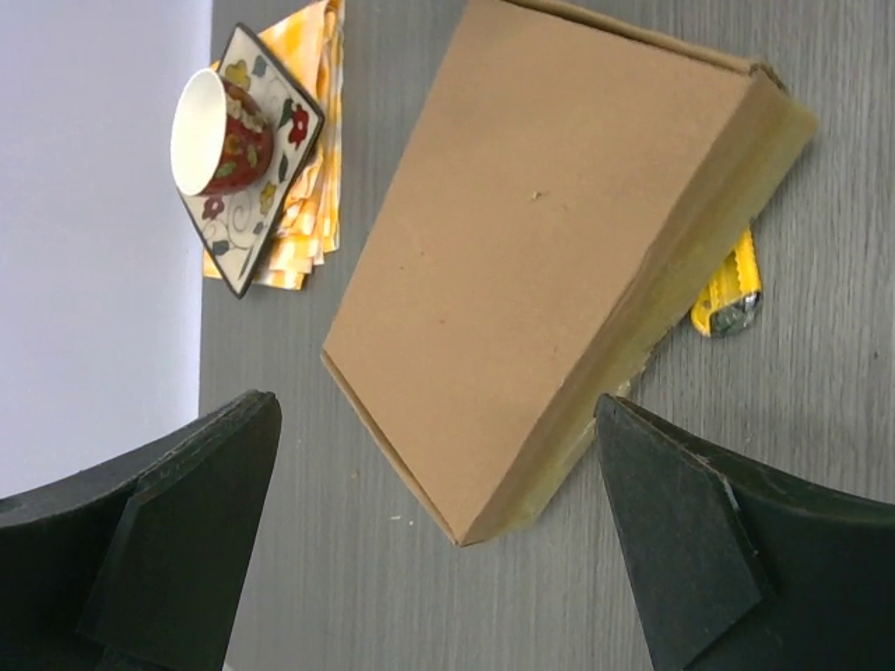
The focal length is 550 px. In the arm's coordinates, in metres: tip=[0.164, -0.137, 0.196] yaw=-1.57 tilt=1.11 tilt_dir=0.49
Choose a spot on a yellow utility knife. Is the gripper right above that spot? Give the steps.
Yellow utility knife: at (725, 308)
Spot straight below the gripper: (684, 382)
Gap right in the picture ≈ 0.023 m
Gap up in the picture ≈ 0.037 m
Picture right, in the arm's axes = (cos(yaw), sin(yaw)) = (cos(-1.57), sin(-1.57)) = (0.001, -1.000)
Picture up, in the arm's axes = (-sin(yaw), cos(yaw)) = (1.000, 0.001)
Move = gap right · picture right + gap up · picture up = 0.023 · (0.001, -1.000) + 0.037 · (1.000, 0.001) = (0.037, -0.023) m
New position = tip + move = (0.164, -0.137) + (0.037, -0.023) = (0.201, -0.160) m
Distance to move = √(0.037² + (-0.023)²) = 0.044 m
Lined up (within 0.02 m)? 0.044 ≥ 0.02, so no
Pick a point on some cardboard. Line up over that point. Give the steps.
Cardboard: at (592, 160)
Spot straight below the gripper: (684, 382)
Gap right in the picture ≈ -0.018 m
Gap up in the picture ≈ 0.105 m
Picture right, in the arm's axes = (cos(yaw), sin(yaw)) = (cos(-1.57), sin(-1.57)) = (0.001, -1.000)
Picture up, in the arm's axes = (-sin(yaw), cos(yaw)) = (1.000, 0.001)
Move = gap right · picture right + gap up · picture up = -0.018 · (0.001, -1.000) + 0.105 · (1.000, 0.001) = (0.105, 0.018) m
New position = tip + move = (0.164, -0.137) + (0.105, 0.018) = (0.269, -0.119) m
Distance to move = √(0.105² + 0.018²) = 0.107 m
Lined up before moving (within 0.02 m)? 0.107 ≥ 0.02, so no
